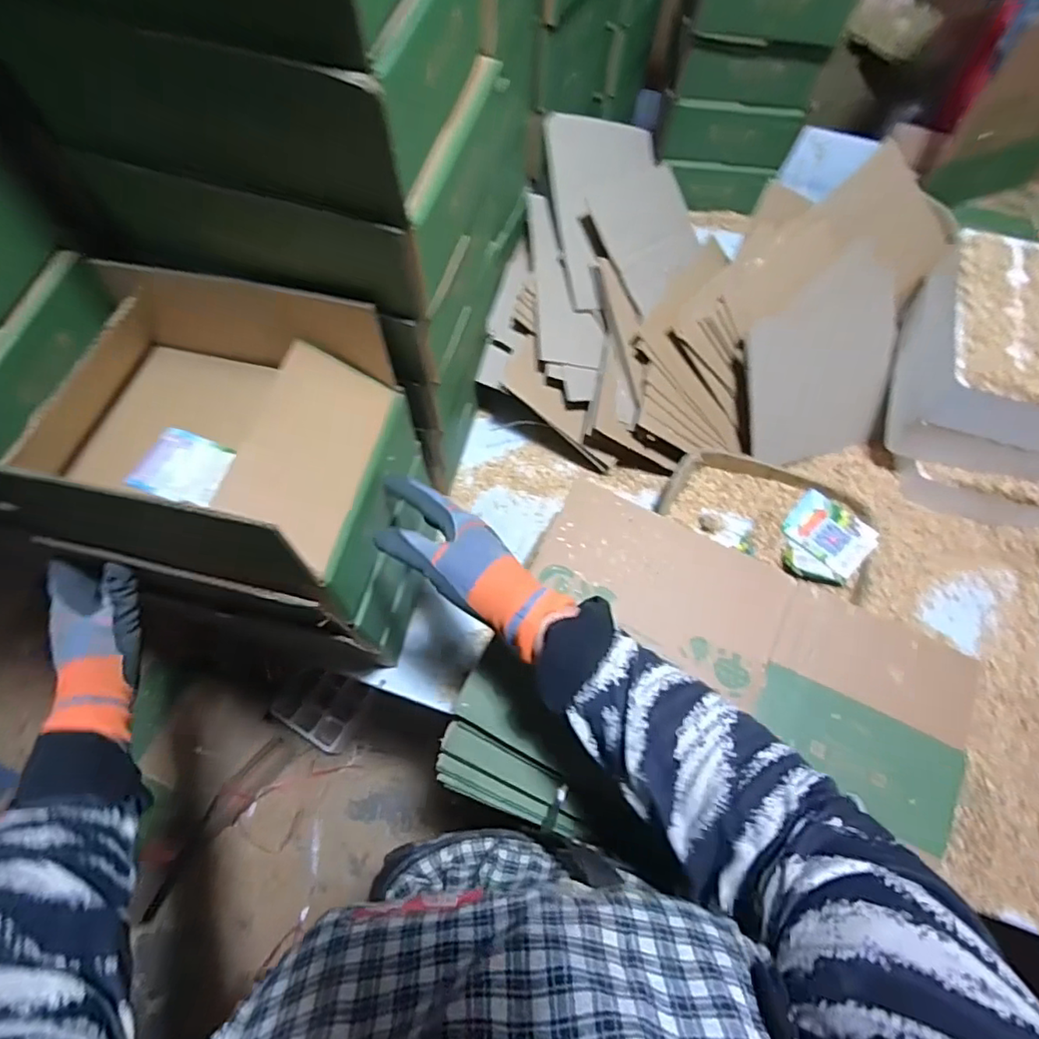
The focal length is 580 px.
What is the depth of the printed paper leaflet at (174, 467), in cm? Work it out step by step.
Endpoints: (145, 455), (221, 485)
True size ≈ 6.7 cm
Size in pixels = √((221 − 145)² + (485 − 455)²) = 82 px
Depth = focal length × true size / size in pixels = 580 × 6.7 / 82 = 47.4 cm
